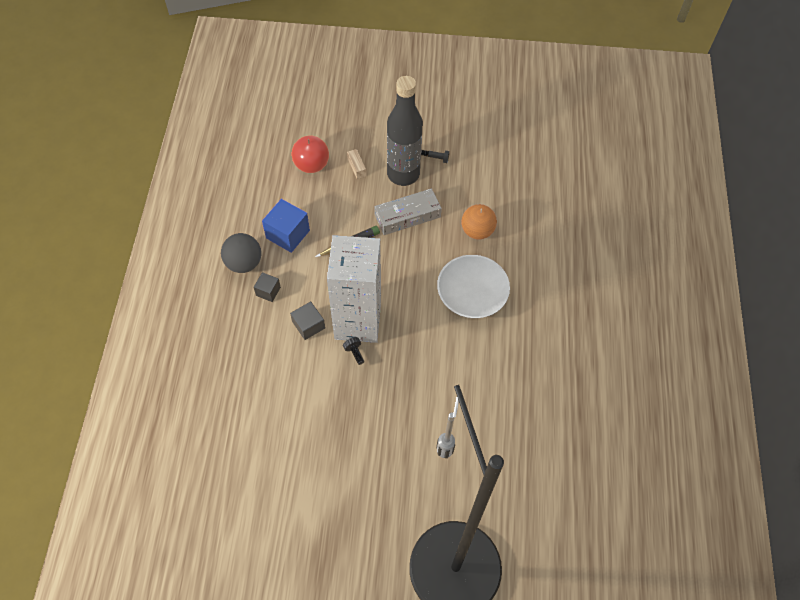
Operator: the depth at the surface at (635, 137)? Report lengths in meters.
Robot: around 1.56 m
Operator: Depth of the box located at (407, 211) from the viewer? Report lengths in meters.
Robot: around 1.43 m
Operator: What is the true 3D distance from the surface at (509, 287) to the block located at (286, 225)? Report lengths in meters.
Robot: around 0.38 m
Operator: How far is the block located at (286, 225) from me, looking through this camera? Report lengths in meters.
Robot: around 1.39 m
